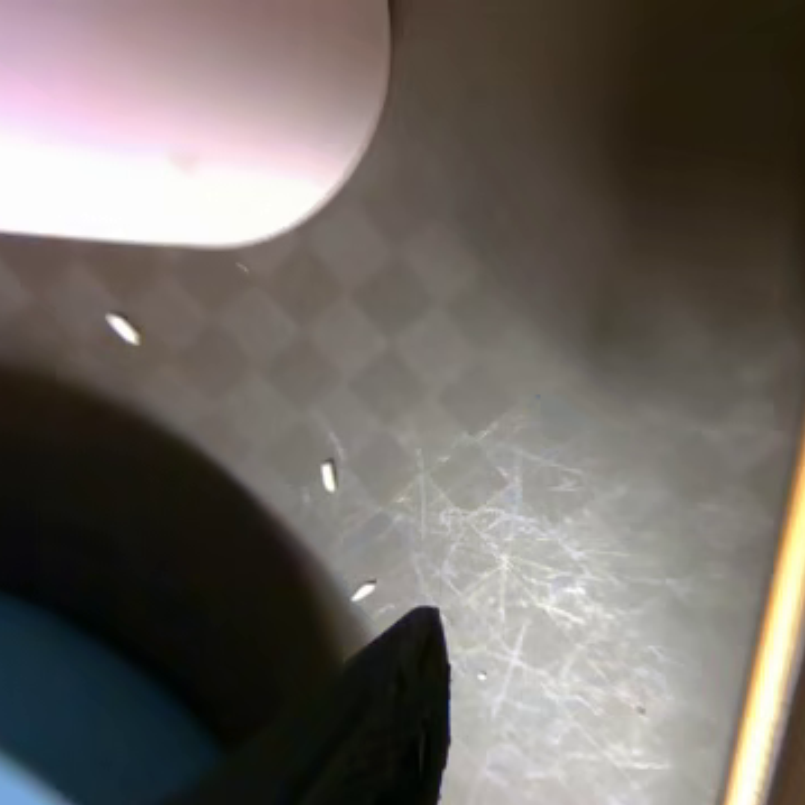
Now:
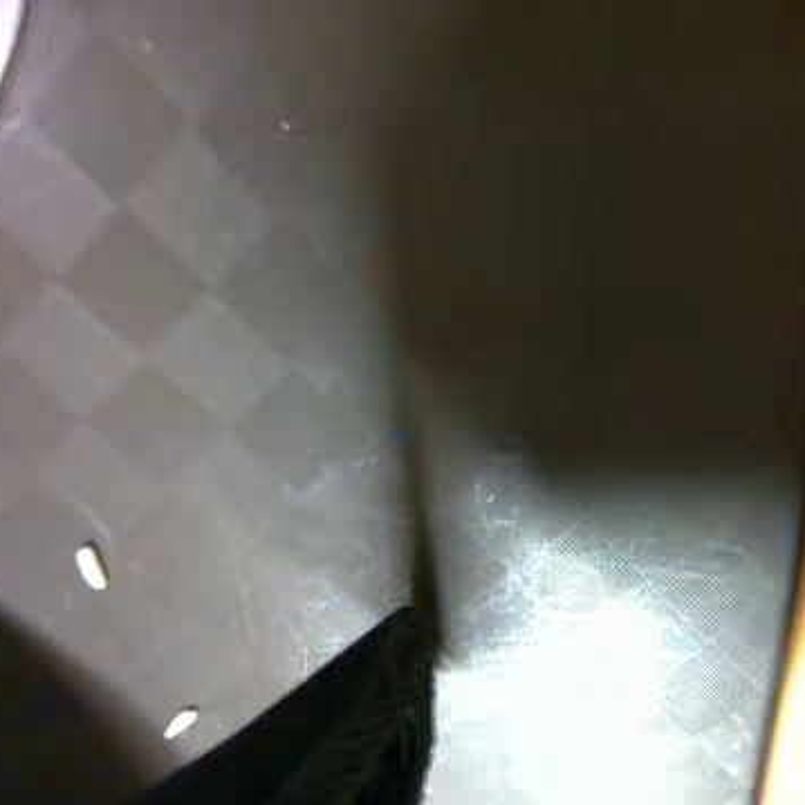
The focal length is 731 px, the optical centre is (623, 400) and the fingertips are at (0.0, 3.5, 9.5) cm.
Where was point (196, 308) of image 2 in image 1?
[430, 312]
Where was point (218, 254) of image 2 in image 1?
[449, 286]
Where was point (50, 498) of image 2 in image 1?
[311, 428]
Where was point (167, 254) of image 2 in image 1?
[419, 283]
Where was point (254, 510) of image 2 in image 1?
[440, 446]
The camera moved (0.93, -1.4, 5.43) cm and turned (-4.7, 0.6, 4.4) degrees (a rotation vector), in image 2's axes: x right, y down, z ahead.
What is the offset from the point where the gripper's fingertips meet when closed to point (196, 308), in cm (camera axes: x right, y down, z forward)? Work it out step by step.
Same point in image 1: (430, 312)
Lens distortion: small
With the camera's turn undone = (430, 312) rotated by (4.7, -0.6, -4.4) degrees = (411, 266)
Parallax in x = 411 - 196 = 215 px
Pixels from centre = 411 - 623 = -212 px
Depth = (focal length · move right - pixels from centre · move ahead) / parallax = (731 · 0.93 - (-212) · 5.43) / 215 = (679.83 - (-1151.16)) / 215 = 1830.99 / 215 = 8.5 cm
Right of the camera = (x - centre x) · depth / focal length = (196 - 623) · 8.5 / 731 = -5.0 cm
Down from the camera = (y - centre y) · depth / focal length = (308 - 400) · 8.5 / 731 = -1.1 cm
Offset = (right, down, depth) - fingertips = (-5.0, -1.1, 8.5) - (0.0, 3.5, 9.5) = (-5.0, -4.6, -1.0) cm
Is that point where the fingertips would close? no
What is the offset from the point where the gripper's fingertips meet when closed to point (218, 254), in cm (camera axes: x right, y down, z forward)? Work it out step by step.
Same point in image 1: (449, 286)
Lens distortion: small
With the camera's turn undone = (449, 286) rotated by (4.7, -0.6, -4.4) degrees = (427, 238)
Parallax in x = 427 - 218 = 209 px
Pixels from centre = 427 - 623 = -196 px
Depth = (focal length · move right - pixels from centre · move ahead) / parallax = (731 · 0.93 - (-196) · 5.43) / 209 = (679.83 - (-1064.28)) / 209 = 1744.11 / 209 = 8.3 cm
Right of the camera = (x - centre x) · depth / focal length = (218 - 623) · 8.3 / 731 = -4.6 cm
Down from the camera = (y - centre y) · depth / focal length = (254 - 400) · 8.3 / 731 = -1.7 cm
Offset = (right, down, depth) - fingertips = (-4.6, -1.7, 8.3) - (0.0, 3.5, 9.5) = (-4.6, -5.2, -1.2) cm
Is that point where the fingertips would close? no
